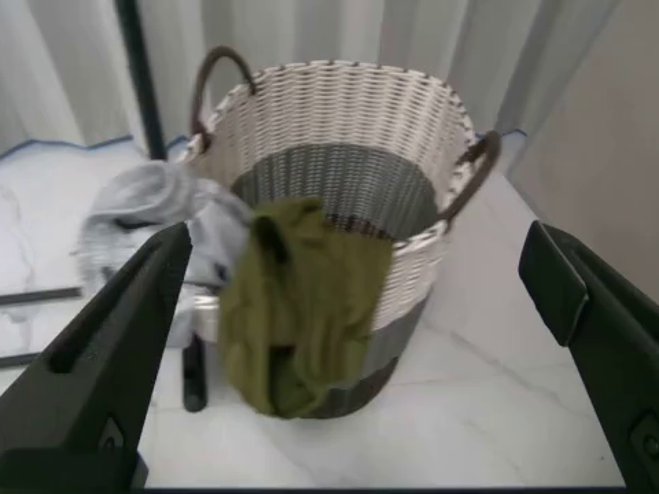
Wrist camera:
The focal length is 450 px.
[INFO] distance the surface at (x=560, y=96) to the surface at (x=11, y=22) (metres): 1.32
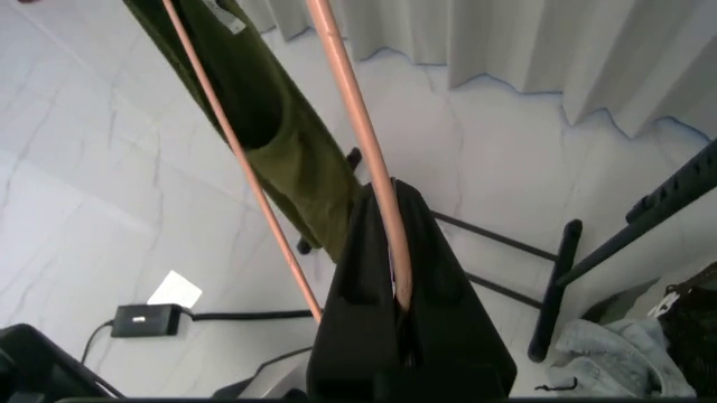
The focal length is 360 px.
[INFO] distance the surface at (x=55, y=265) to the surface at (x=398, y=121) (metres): 1.39
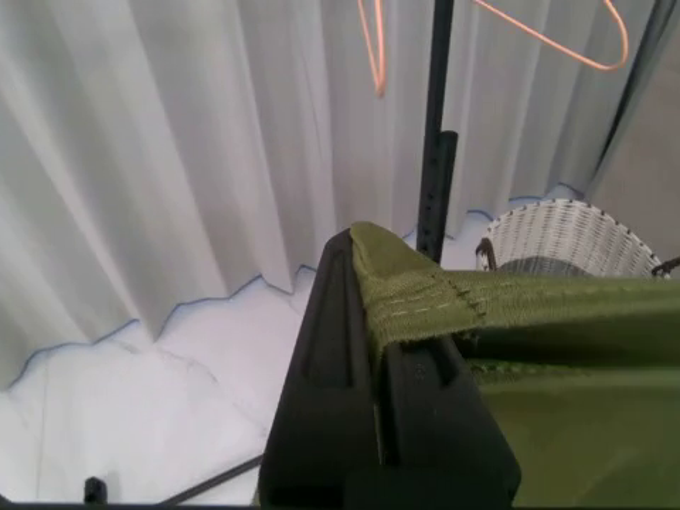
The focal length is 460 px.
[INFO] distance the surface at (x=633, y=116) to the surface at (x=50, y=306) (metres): 1.73
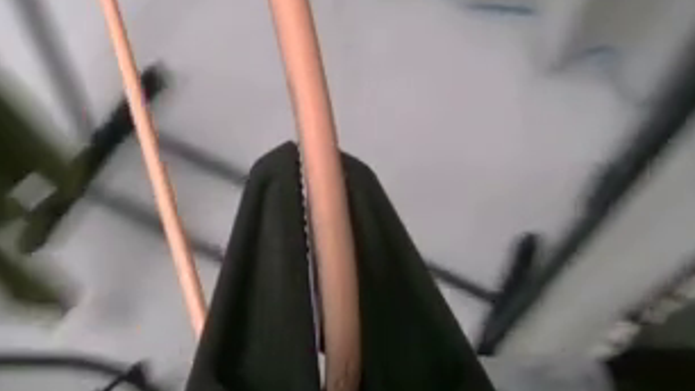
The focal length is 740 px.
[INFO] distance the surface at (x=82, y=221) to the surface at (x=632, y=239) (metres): 0.91
